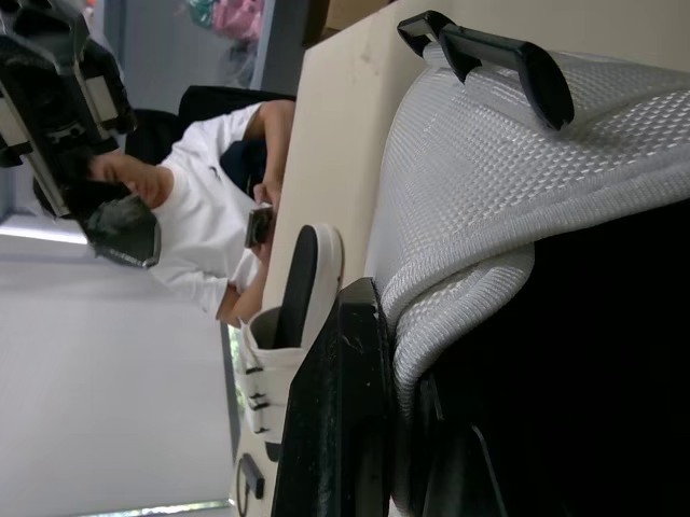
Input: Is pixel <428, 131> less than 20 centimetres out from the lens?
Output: Yes.
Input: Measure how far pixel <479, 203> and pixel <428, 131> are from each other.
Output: 3.5 centimetres.
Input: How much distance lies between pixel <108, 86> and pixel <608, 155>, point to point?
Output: 20.5 centimetres.
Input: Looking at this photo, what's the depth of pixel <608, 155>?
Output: 6.0 centimetres.
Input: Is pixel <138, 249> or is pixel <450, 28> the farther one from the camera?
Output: Pixel <138, 249>.
